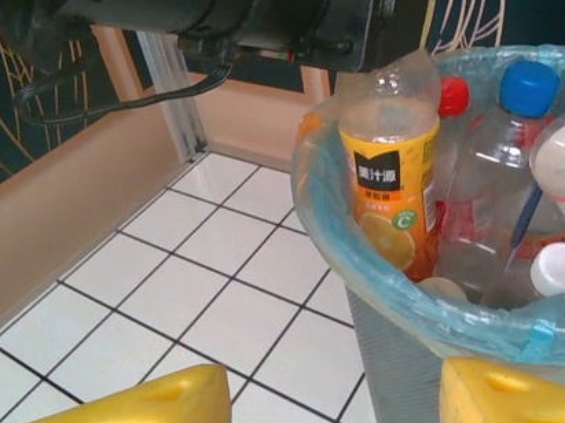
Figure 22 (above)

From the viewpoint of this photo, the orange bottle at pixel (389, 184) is 0.320 m away.
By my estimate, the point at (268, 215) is 0.736 m from the camera.
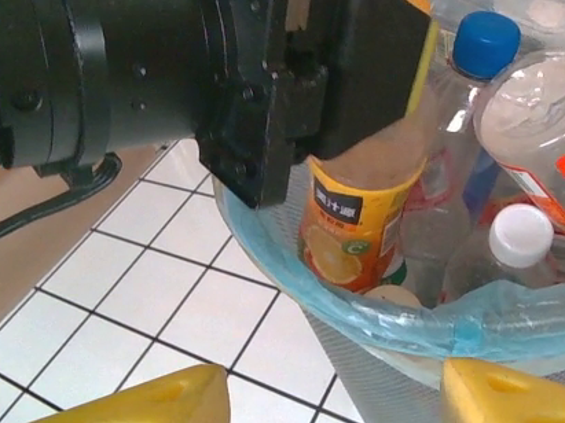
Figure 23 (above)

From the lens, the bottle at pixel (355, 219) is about 0.235 m away.
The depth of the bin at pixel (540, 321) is 0.181 m.
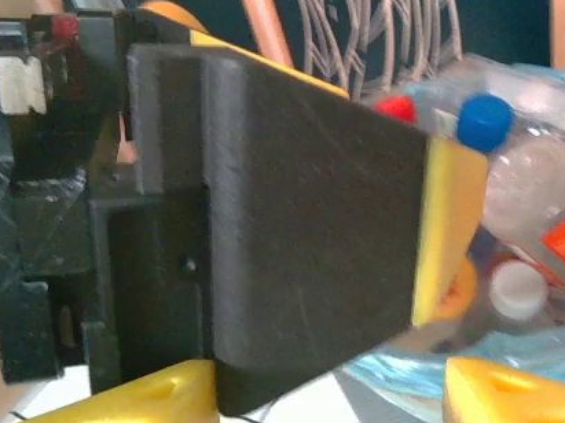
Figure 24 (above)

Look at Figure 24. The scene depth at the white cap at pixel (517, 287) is 0.302 m.
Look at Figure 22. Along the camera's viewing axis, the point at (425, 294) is 0.238 m out.
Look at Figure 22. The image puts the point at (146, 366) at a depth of 0.584 m.
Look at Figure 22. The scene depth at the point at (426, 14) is 0.257 m.
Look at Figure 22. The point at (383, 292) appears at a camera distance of 0.247 m.
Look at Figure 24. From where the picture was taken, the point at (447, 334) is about 0.304 m away.
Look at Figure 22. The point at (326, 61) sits 0.225 m from the camera.
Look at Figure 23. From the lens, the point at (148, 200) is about 0.755 m away.
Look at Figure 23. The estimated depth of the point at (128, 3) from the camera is 0.131 m.
